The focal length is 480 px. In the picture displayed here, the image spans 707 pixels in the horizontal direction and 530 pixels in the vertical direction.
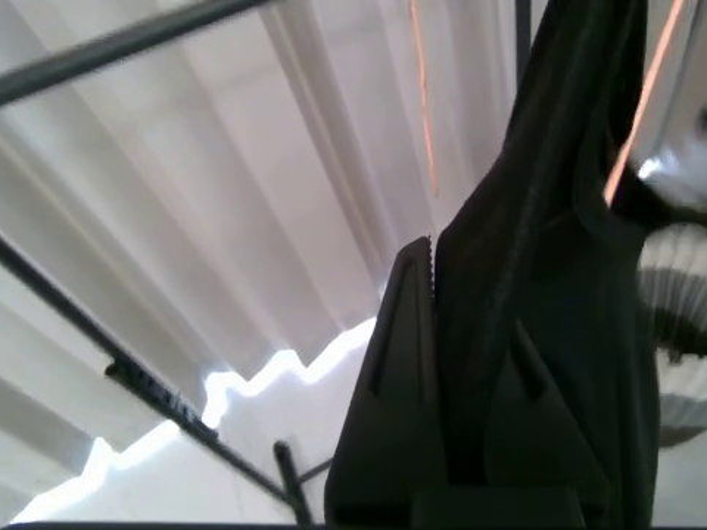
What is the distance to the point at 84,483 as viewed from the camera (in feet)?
4.45

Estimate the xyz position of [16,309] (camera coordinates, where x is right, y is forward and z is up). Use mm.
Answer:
(-691, 1033, -93)

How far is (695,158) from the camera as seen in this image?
55.88 inches

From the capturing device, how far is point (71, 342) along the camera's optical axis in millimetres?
1113

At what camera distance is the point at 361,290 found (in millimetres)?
1350

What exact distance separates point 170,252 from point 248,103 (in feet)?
1.28

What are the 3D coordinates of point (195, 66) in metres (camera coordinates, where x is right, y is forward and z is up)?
(-0.283, 0.879, 0.357)

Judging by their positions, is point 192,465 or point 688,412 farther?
point 192,465

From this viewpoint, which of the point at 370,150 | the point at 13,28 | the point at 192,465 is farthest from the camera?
the point at 192,465

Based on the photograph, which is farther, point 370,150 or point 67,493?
point 67,493

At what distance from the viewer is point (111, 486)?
1.34m

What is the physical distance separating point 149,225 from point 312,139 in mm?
398

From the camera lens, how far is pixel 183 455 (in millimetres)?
1348

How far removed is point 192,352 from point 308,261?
419 millimetres

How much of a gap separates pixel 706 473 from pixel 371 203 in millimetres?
985

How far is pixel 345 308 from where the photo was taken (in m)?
1.37

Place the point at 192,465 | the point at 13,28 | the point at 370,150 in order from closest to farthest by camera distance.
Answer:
the point at 13,28 < the point at 370,150 < the point at 192,465

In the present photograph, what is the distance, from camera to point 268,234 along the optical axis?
45.05 inches

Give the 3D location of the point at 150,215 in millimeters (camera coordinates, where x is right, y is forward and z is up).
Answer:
(-427, 1047, 104)

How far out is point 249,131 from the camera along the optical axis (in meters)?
0.98

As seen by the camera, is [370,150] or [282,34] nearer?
[282,34]

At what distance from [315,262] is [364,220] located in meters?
0.17

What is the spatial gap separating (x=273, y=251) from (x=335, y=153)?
0.28 m
